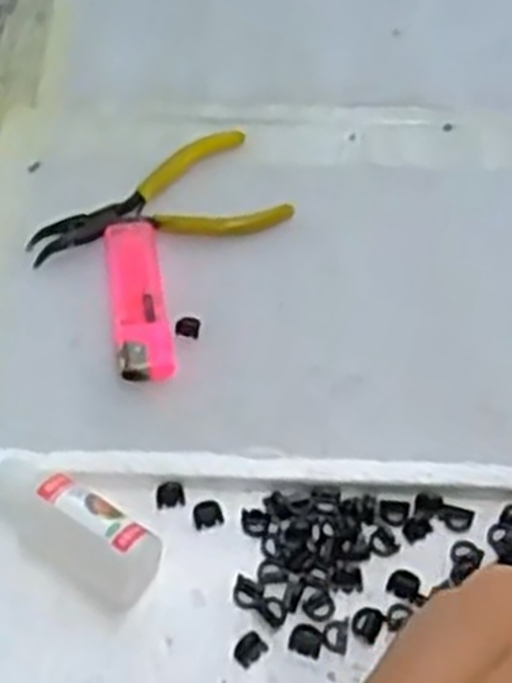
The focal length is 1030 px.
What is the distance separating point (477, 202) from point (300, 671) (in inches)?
9.37

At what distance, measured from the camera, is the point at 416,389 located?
42.2 cm

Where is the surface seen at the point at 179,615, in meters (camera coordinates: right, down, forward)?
(-0.026, 0.089, 0.350)

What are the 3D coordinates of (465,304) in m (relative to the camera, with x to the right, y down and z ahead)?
(0.089, -0.017, 0.450)

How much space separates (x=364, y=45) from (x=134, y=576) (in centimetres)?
32.1

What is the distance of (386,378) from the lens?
0.42m

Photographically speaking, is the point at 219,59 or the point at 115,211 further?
the point at 219,59

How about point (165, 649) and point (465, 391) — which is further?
point (465, 391)

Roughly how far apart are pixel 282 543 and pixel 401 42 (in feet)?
0.98

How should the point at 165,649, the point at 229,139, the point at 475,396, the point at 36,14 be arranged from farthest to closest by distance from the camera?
1. the point at 36,14
2. the point at 229,139
3. the point at 475,396
4. the point at 165,649

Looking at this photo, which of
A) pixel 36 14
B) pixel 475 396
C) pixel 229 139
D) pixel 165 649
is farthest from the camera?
pixel 36 14

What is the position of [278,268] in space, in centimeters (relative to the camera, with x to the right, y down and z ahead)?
(1.0, -3.3, 45.7)

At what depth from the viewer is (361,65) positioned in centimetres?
53.3

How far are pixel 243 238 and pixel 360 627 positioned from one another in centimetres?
18.5

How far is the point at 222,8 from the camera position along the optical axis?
558 millimetres

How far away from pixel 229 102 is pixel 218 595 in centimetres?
26.0

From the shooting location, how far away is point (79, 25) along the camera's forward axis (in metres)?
0.55

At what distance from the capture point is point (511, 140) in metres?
0.50

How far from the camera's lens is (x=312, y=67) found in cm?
52.8

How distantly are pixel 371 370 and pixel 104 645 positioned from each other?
0.15 metres

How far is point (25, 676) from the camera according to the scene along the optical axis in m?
0.34

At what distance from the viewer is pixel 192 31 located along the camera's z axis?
0.55m

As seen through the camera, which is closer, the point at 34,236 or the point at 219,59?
the point at 34,236
